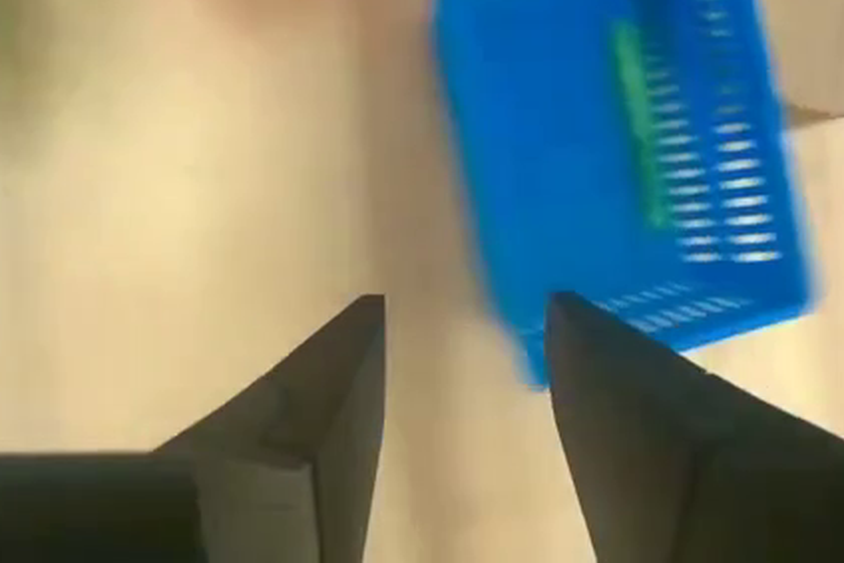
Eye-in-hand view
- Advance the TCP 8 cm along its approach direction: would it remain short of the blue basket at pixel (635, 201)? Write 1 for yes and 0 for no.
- 1
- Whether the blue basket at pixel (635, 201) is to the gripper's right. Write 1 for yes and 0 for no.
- 1
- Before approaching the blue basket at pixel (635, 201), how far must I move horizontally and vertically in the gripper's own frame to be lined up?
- 8.5 cm to the right / 3.7 cm down
